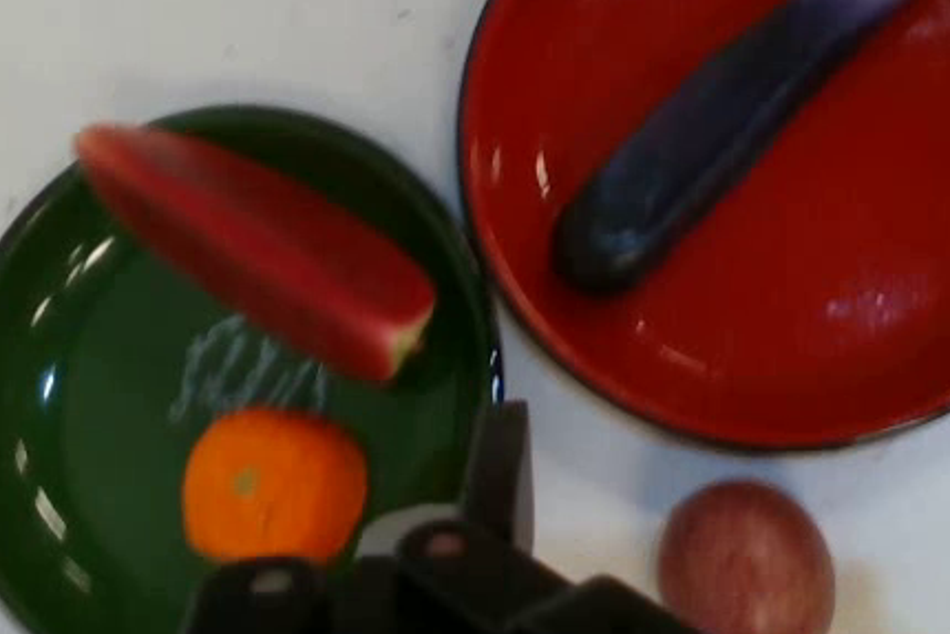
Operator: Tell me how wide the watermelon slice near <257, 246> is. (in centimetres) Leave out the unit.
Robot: 5.5
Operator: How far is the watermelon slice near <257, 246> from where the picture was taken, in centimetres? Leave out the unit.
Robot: 46.6
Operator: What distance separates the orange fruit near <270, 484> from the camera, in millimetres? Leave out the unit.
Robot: 469
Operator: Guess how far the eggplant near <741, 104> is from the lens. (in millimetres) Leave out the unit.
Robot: 495
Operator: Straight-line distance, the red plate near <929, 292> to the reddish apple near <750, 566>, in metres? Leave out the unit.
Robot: 0.129
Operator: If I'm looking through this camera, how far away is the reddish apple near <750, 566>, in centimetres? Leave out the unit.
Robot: 44.0
